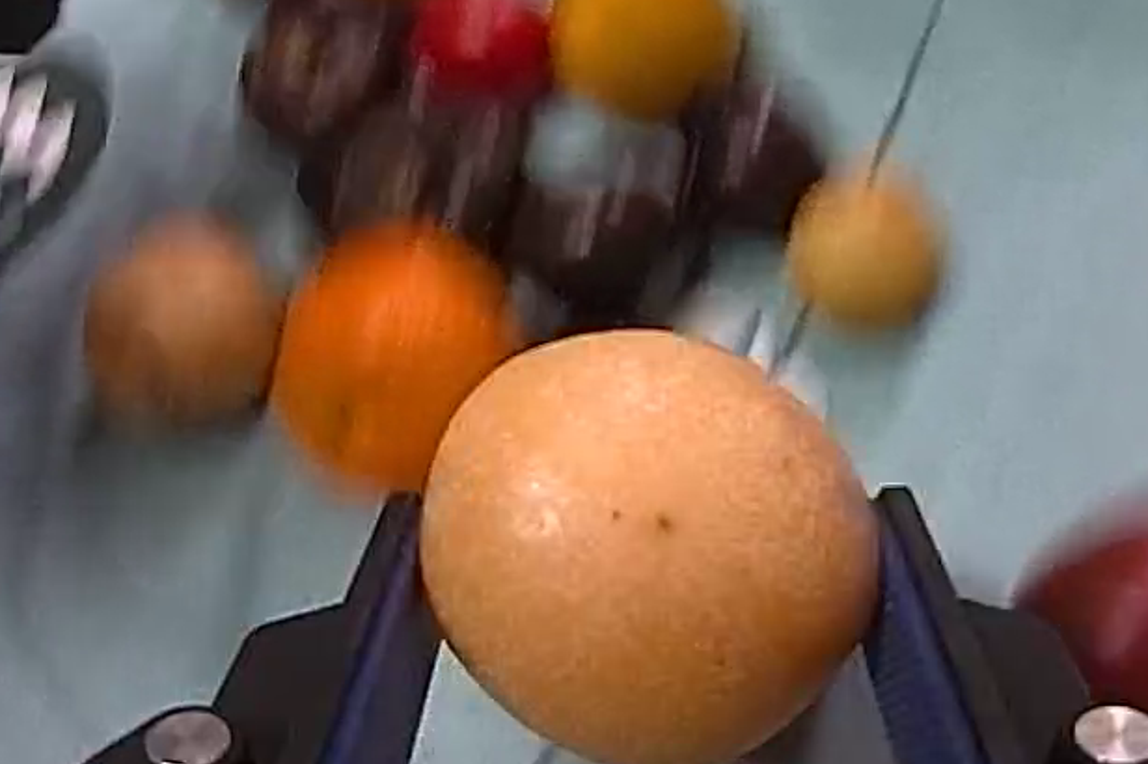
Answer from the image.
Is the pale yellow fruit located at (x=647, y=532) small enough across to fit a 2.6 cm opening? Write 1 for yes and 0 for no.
0
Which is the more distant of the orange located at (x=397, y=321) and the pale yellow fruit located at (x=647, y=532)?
The orange.
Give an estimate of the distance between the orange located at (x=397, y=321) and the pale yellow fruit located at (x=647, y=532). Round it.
They're about 10 cm apart.
